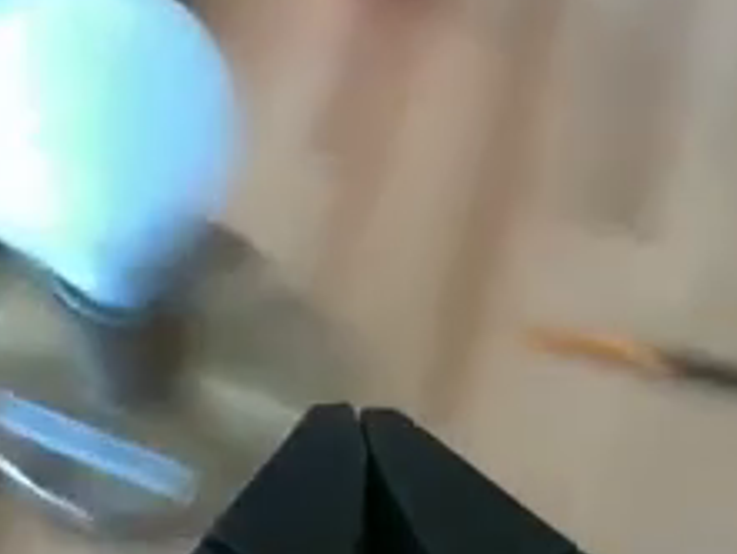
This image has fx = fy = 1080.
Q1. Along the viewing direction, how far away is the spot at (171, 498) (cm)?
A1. 28.0

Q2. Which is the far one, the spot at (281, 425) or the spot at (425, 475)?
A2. spot at (281, 425)

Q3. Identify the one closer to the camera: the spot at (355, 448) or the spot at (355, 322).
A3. spot at (355, 448)

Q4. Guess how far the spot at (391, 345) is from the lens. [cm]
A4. 32.4

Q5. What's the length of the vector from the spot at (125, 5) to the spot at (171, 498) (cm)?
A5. 13.8

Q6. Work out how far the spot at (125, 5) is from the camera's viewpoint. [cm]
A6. 19.4

